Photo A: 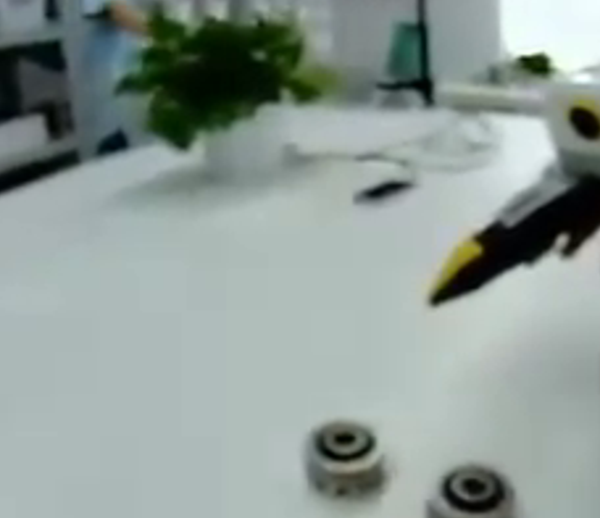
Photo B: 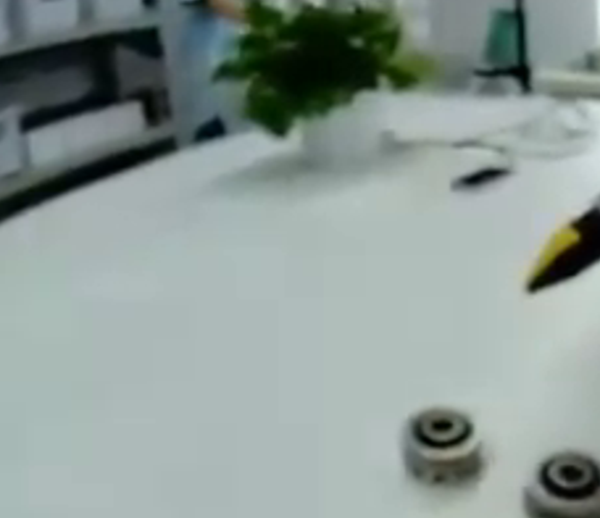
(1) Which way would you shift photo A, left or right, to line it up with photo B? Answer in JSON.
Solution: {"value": "right"}
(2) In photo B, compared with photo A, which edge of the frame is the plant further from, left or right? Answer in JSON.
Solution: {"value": "left"}
